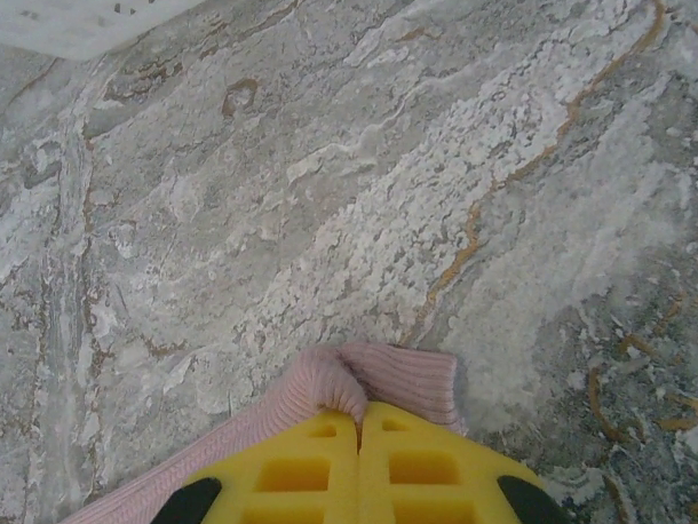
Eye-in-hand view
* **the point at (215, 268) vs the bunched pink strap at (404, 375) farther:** point at (215, 268)
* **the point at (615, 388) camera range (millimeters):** 83
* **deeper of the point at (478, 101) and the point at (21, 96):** point at (21, 96)
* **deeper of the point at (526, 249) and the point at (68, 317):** point at (68, 317)
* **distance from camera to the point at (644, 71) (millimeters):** 88
